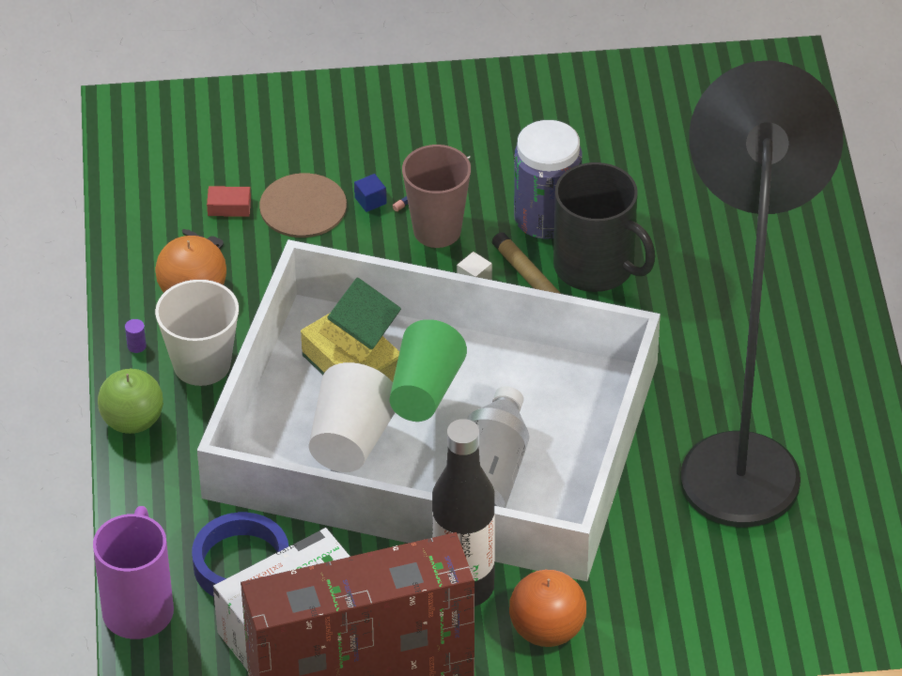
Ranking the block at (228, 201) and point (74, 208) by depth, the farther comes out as point (74, 208).
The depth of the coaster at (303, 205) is 3.68 meters.
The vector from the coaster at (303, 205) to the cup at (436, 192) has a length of 0.19 meters.
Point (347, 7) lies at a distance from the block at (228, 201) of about 1.32 meters.
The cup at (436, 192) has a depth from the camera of 3.56 meters.
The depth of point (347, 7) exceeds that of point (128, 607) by 1.68 meters.
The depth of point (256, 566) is 3.25 meters.
